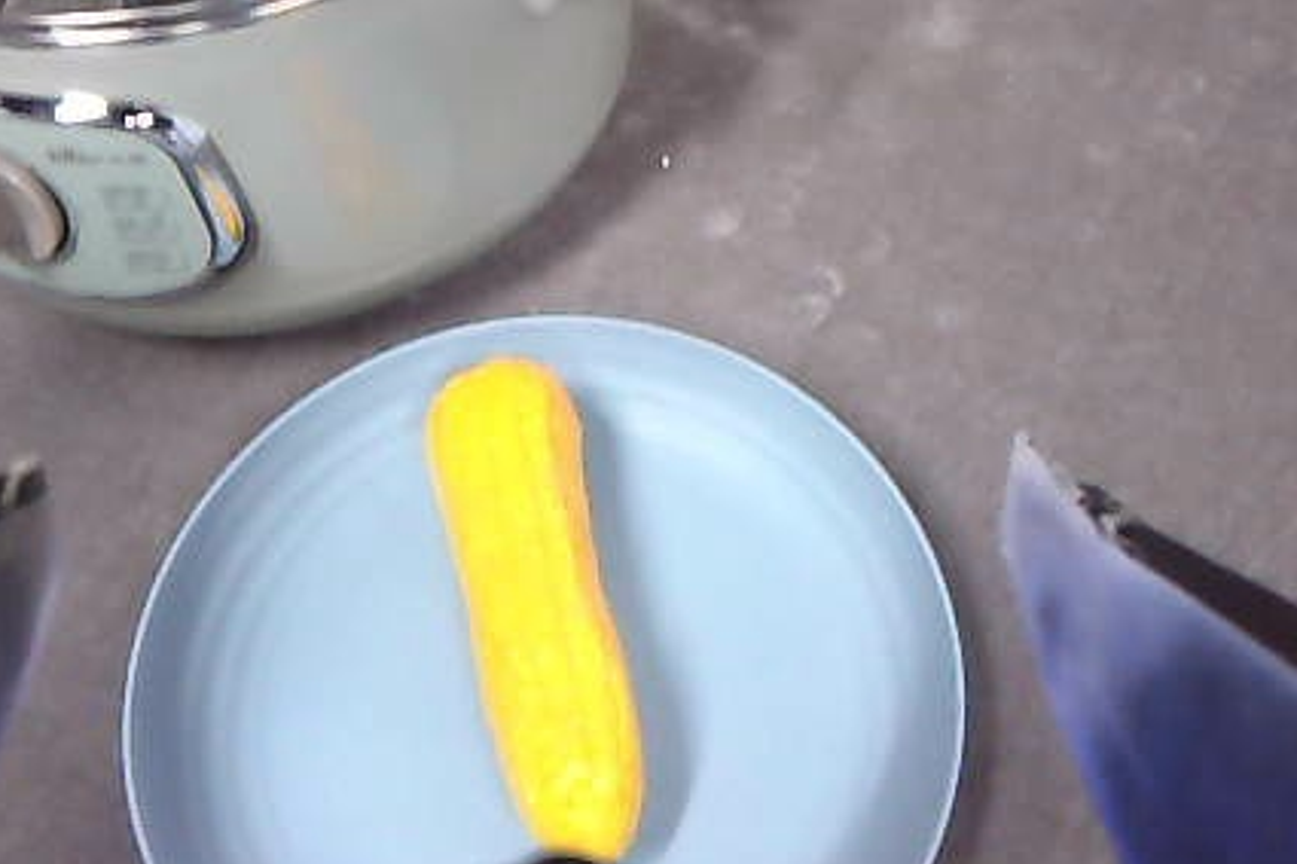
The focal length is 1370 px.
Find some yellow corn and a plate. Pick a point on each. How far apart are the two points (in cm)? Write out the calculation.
Yellow corn: pixel (556, 685), depth ≈ 31.3 cm
Plate: pixel (318, 804), depth ≈ 6.4 cm
Difference in the image plane ≈ 7.7 cm
Depth difference = 31.3 - 6.4 = 24.9 cm
Straight-line distance = √(difference in the image plane² + depth difference²) = √(7.7² + 24.9²) = 26.1 cm
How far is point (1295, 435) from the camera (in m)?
0.38
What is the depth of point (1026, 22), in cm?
49.6
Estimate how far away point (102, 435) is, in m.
0.42
